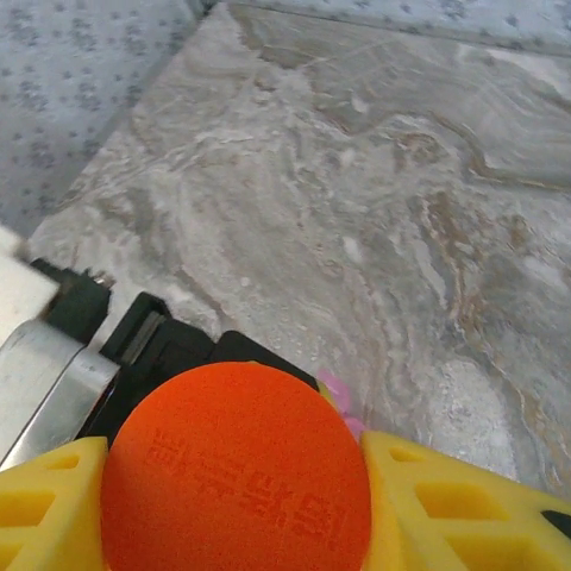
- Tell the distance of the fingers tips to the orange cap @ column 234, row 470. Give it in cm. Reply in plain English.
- Measured at the fingertips, my distance to the orange cap @ column 234, row 470 is 1.9 centimeters.
